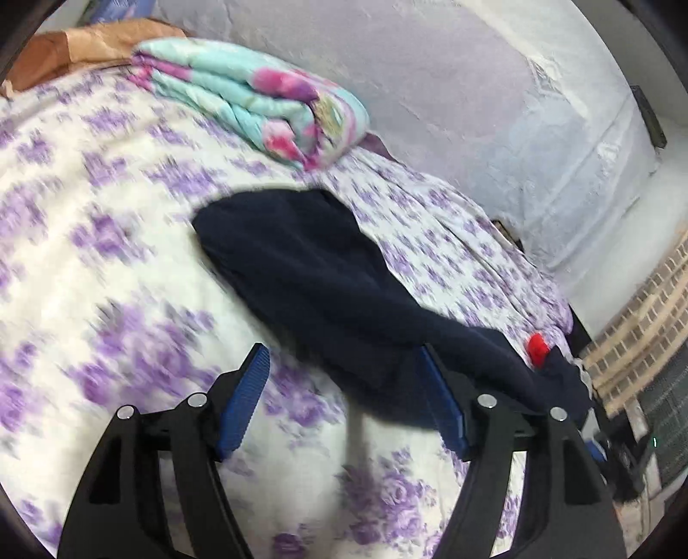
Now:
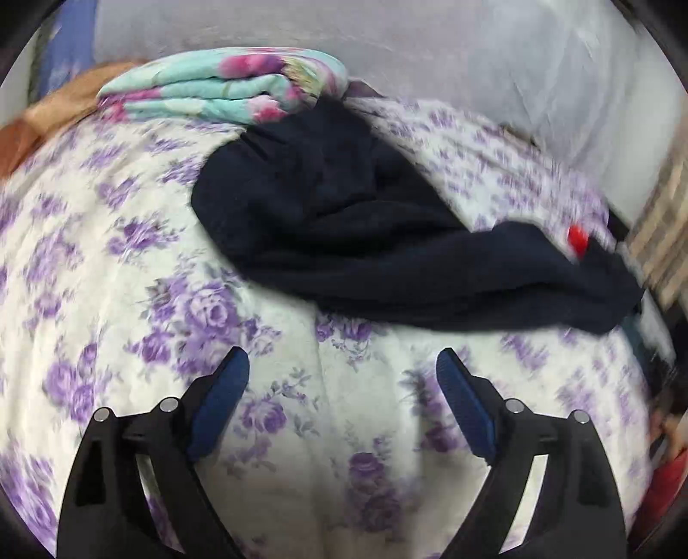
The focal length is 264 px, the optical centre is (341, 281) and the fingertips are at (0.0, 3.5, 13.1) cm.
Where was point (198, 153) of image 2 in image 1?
[197, 159]
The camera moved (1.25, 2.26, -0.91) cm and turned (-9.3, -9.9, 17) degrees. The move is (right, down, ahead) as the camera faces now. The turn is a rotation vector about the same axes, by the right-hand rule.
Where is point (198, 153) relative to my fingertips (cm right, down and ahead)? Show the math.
Match in image 1: (197, 159)
Lens distortion: too large to triangulate
Depth by eye ≈ 22.0 cm
Right of the camera ≈ -14.9 cm
Down from the camera ≈ -13.2 cm
Offset = (right, down, depth) - fingertips = (-14.9, -13.2, 22.0) - (0.0, 3.5, 13.1) = (-14.9, -16.7, 8.9) cm
Between the fingers? no
